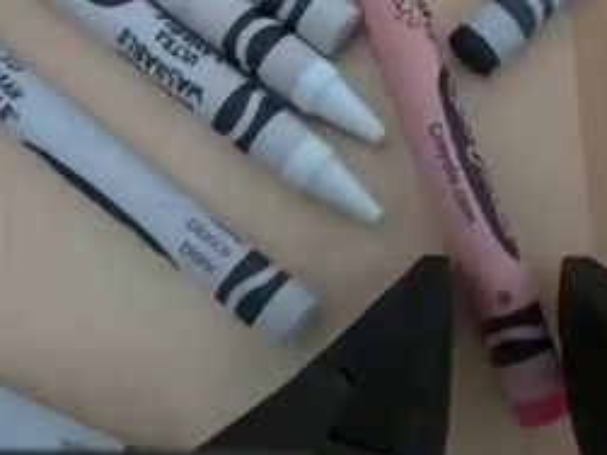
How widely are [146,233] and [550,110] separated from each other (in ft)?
0.19

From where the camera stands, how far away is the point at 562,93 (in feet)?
0.36

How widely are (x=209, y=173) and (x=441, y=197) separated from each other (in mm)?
32

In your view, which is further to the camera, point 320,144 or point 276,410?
point 320,144

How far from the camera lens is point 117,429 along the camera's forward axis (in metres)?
0.11

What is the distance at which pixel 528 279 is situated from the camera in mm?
106

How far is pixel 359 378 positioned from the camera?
0.07 meters

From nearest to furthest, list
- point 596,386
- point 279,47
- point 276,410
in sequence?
point 276,410
point 596,386
point 279,47

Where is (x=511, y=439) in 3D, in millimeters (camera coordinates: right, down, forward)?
(28, 29, 106)

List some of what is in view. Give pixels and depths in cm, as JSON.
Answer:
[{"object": "pink-red crayon", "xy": [441, 124], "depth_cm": 10.8}]

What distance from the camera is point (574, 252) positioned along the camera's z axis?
0.351 ft

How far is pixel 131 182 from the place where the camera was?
110 mm

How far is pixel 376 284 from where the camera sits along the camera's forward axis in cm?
11.0

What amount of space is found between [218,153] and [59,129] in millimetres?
21

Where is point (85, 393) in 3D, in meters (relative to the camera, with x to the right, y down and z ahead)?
(-0.028, 0.022, 0.114)

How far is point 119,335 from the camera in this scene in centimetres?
11.4
